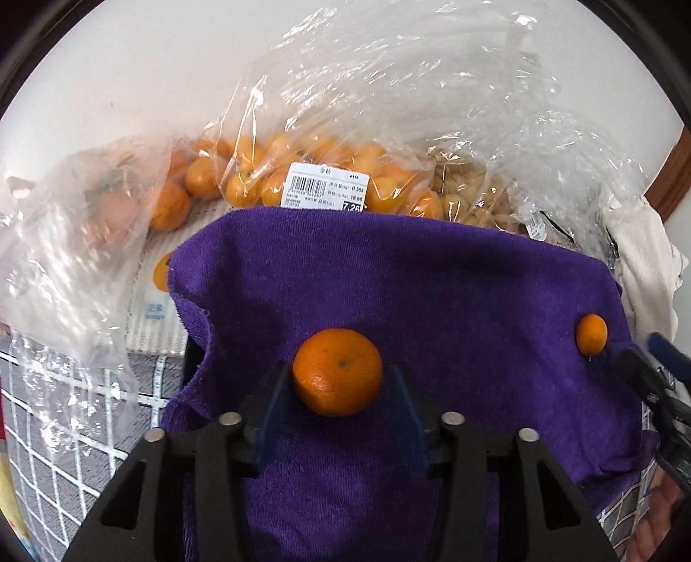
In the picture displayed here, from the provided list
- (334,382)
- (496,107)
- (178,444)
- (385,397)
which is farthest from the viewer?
(496,107)

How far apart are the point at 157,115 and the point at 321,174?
198mm

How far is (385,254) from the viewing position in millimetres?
143

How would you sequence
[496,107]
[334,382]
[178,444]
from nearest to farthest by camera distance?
[178,444], [334,382], [496,107]

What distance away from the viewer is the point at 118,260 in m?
0.12

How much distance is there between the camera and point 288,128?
0.16 metres

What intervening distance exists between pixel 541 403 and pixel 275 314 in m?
0.17

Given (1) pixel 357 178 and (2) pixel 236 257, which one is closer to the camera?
(2) pixel 236 257

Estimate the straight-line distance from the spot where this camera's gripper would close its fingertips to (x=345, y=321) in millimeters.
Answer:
25

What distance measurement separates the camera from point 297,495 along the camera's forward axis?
98 mm

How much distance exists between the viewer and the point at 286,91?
0.14 m

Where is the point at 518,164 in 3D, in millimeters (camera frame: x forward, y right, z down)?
(162, 147, -111)

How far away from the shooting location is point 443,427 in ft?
0.22

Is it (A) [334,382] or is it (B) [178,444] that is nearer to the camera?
(B) [178,444]

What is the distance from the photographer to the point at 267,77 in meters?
0.13

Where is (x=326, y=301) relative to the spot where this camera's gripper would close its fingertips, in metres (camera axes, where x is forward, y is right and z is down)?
(0.009, -0.007, -0.034)

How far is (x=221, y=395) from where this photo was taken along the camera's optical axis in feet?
0.36

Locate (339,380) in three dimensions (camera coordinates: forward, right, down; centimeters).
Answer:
(9.8, -0.1, 3.1)

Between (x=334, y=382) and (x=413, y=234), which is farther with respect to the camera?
(x=413, y=234)

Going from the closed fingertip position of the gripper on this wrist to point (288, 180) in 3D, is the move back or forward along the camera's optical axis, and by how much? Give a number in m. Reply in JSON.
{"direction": "forward", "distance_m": 0.027}

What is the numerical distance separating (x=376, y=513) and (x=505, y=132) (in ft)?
0.91

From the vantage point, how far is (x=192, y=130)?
171mm

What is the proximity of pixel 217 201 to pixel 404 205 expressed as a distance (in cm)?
14.1

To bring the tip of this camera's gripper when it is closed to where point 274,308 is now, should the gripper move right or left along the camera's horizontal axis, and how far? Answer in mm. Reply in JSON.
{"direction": "left", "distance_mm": 34}

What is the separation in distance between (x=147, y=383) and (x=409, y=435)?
13.4 cm

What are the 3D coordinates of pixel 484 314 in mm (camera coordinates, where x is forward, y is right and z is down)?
(150, 91, 9)

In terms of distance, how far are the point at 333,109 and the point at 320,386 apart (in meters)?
0.18
